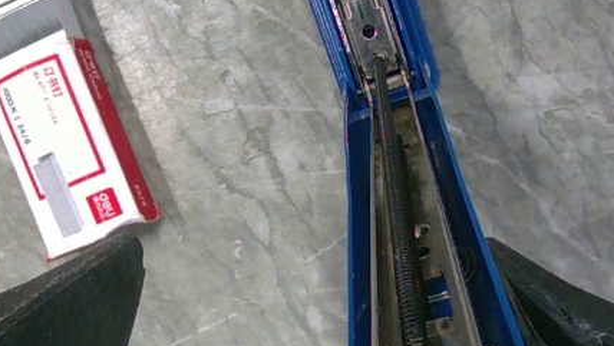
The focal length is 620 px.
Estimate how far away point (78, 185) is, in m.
0.207
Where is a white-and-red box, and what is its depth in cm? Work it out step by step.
Position in the image: (43, 85)
Opposite edges: (13, 162), (120, 120)
Size in the image = √((120 − 13)² + (162 − 120)²) = 115 px
Physical size ≈ 3.8 cm
Distance = focal length × physical size ÷ size in the image = 620 × 3.8 ÷ 115 = 20.5 cm
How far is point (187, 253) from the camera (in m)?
0.224
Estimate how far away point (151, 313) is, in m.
0.228
